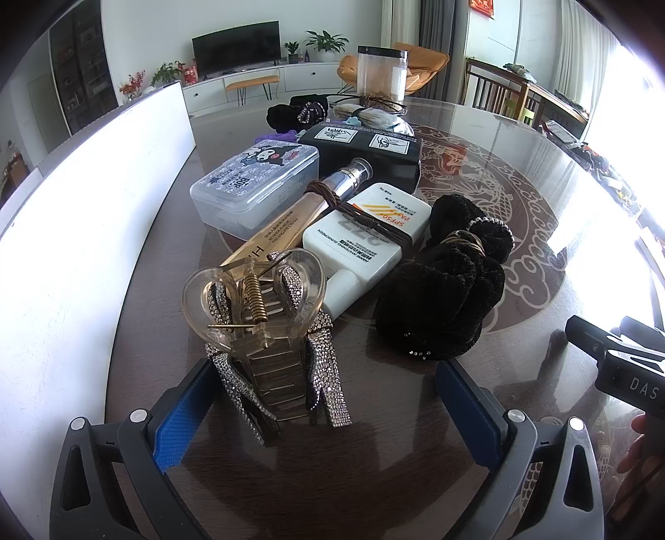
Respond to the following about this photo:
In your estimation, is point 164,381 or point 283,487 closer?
point 283,487

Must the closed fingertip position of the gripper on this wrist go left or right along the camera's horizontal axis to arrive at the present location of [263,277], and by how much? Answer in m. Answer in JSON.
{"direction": "left", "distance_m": 0.023}

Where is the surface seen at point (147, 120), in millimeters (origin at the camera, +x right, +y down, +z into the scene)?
(-163, -153, 153)

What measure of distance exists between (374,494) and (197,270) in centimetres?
16.3

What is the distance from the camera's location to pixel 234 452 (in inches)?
3.69

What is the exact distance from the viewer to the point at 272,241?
15.0cm

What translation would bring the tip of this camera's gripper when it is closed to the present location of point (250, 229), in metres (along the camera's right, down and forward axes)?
(-0.049, -0.073, 0.029)

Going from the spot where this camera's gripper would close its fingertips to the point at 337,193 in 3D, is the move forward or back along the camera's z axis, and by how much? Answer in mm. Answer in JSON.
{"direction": "forward", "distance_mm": 35}

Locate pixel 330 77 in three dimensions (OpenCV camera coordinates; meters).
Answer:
(0.046, -2.216, 2.023)

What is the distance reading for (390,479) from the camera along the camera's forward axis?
0.087 metres

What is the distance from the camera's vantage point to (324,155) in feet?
0.640

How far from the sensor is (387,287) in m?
0.117

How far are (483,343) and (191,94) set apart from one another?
9.864 feet

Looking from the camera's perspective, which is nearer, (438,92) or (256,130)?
(256,130)

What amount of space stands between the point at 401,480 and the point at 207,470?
88 mm

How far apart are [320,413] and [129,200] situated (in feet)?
0.650

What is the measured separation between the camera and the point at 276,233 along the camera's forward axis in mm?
152

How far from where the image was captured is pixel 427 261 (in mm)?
113

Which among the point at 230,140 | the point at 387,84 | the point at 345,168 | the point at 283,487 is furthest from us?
the point at 387,84

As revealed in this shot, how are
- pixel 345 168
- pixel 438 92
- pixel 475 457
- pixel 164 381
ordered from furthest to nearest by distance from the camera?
1. pixel 438 92
2. pixel 345 168
3. pixel 164 381
4. pixel 475 457

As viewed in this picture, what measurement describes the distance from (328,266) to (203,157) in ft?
0.789

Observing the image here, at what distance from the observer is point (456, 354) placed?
4.30 inches

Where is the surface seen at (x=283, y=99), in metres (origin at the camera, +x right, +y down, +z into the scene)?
(-0.085, -0.377, 0.406)

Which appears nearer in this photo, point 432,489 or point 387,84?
point 432,489

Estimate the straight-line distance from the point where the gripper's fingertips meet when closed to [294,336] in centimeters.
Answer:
5.3

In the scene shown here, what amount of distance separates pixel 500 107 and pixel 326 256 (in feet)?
8.368

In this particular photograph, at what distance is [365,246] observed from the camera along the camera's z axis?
0.141 meters
